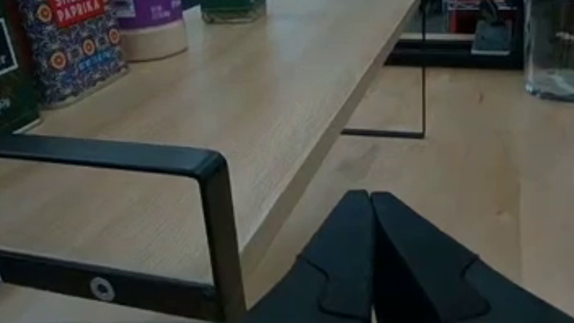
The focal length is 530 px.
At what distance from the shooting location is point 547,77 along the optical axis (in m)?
0.576

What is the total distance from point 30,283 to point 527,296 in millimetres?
139

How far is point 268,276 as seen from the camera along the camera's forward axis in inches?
14.56

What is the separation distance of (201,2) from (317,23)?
0.307ft

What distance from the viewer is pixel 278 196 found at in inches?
6.84

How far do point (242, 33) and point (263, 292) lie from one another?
0.591ft

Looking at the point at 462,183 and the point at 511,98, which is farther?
the point at 511,98

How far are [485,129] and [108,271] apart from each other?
0.465 metres

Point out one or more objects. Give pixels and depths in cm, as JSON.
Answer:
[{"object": "cup", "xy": [566, 39], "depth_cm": 54.0}]

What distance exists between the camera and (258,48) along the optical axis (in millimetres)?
338

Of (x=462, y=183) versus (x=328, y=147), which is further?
(x=462, y=183)

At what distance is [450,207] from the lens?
0.416m

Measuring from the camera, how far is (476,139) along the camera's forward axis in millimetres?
514

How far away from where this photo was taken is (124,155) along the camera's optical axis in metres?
0.130

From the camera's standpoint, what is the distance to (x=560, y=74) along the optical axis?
56.4cm

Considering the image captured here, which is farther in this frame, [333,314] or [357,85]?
[357,85]

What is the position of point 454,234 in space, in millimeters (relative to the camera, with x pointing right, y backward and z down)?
(123, -385, 53)

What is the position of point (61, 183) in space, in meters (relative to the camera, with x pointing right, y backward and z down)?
(-0.077, -0.188, 0.007)
